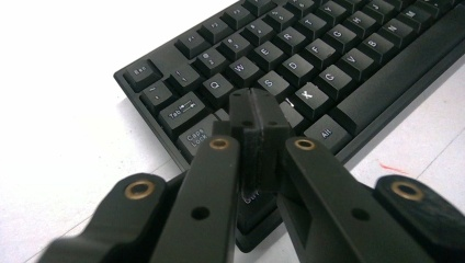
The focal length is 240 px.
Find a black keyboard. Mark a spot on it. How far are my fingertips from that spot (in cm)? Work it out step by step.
Where the fingertips would meet: at (243, 121), depth ≈ 10.8 cm
Black keyboard: at (344, 57), depth ≈ 13.5 cm
Forward = object depth − fingertip depth = 13.5 − 10.8 = 2.7 cm
Right of the fingertips ≈ 5.9 cm
Down from the fingertips ≈ -3.7 cm
Total distance = √(forward² + right² + down²) = √(2.7² + 5.9² + (-3.7)²) = 7.5 cm
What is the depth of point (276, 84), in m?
0.128
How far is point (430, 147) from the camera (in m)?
0.126
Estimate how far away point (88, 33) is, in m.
0.195
